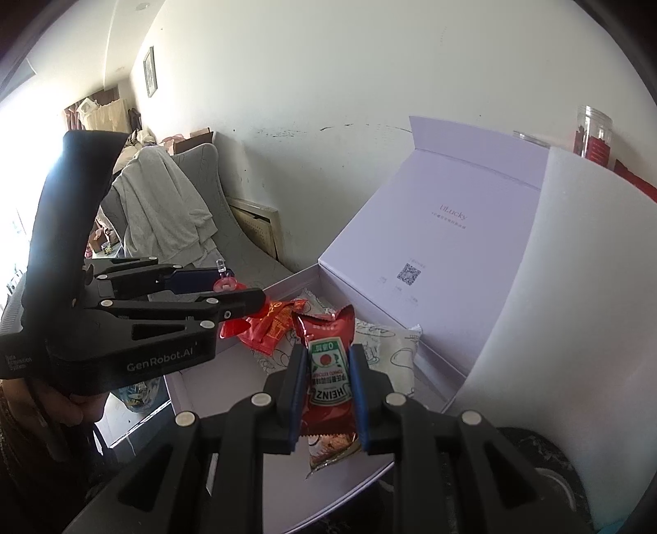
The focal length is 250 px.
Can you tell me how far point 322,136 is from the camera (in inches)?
20.63

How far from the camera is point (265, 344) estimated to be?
232 millimetres

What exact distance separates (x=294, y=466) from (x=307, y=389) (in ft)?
0.462

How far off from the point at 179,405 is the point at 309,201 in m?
0.607

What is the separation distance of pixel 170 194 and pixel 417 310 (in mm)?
780

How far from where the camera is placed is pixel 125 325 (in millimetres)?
83

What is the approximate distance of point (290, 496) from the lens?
0.162 m

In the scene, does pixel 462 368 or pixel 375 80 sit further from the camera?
pixel 375 80

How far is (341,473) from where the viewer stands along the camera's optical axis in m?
0.178

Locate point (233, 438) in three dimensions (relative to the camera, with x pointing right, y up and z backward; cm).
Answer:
(-2.6, -4.2, -5.7)

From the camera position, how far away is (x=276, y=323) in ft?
0.804

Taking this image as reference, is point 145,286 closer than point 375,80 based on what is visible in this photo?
Yes

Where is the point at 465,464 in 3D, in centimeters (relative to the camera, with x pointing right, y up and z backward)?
(3.8, -4.9, -4.8)

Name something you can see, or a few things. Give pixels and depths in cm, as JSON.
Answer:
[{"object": "red ketchup sachet", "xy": [329, 370], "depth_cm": 11.4}]

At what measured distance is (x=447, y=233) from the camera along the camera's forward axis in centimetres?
24.3

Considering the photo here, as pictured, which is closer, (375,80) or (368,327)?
(368,327)

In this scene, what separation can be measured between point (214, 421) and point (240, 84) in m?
0.885

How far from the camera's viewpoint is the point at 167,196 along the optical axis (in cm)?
64.5
